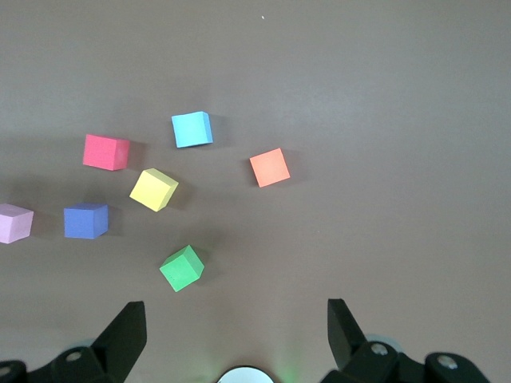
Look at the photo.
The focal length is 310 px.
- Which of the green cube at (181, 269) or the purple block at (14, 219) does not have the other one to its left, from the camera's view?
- the purple block
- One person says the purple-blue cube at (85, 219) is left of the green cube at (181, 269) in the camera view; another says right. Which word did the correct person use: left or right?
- left
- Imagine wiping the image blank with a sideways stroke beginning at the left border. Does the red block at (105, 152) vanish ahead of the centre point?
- yes
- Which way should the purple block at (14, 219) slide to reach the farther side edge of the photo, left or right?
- right
